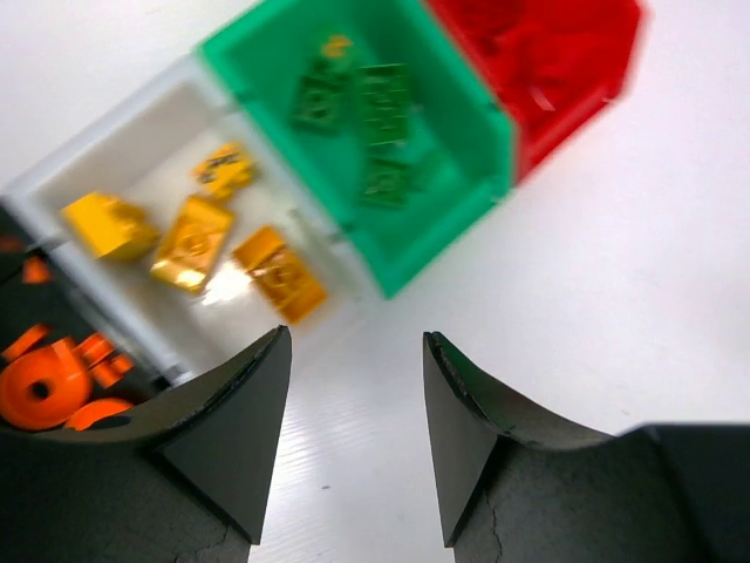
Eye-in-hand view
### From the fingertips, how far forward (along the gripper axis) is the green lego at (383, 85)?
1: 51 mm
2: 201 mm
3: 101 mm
2

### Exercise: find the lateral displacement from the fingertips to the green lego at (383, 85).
right: 10 mm

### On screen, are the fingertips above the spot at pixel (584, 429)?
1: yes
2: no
1

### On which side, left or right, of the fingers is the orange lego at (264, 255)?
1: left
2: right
1

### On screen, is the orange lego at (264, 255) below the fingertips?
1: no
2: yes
1

